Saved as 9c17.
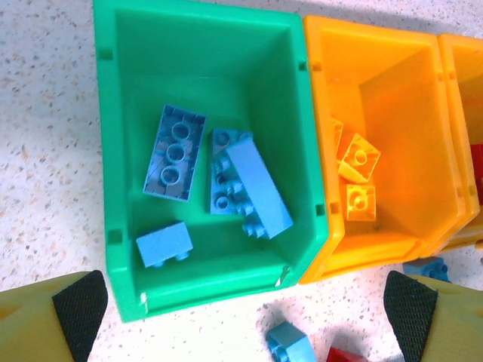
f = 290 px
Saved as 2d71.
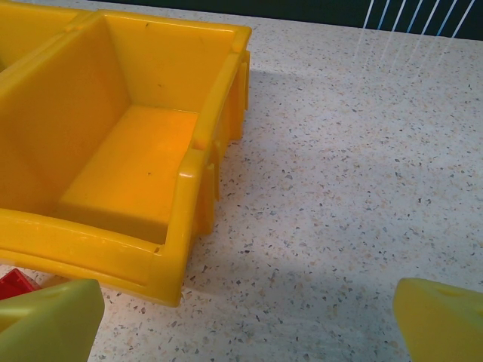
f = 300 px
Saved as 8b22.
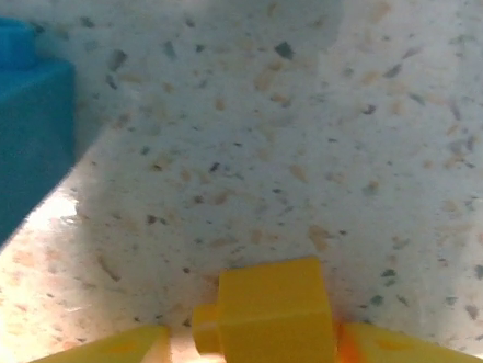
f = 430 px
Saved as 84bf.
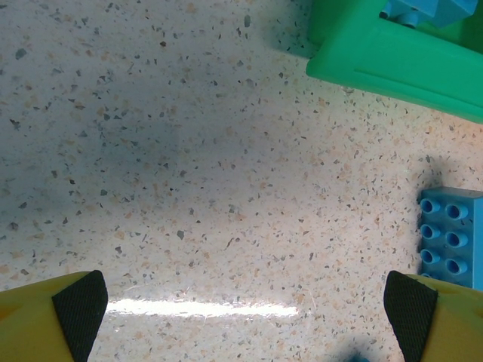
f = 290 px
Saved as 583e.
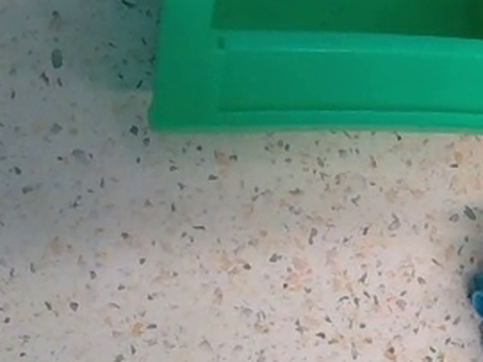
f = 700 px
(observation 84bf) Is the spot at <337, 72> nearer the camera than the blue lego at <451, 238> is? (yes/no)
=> Yes.
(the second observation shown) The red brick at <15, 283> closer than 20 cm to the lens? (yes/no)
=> Yes.
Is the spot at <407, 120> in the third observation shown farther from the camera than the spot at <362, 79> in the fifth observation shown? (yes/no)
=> No.
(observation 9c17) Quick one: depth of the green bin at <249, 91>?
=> 24.3 cm.
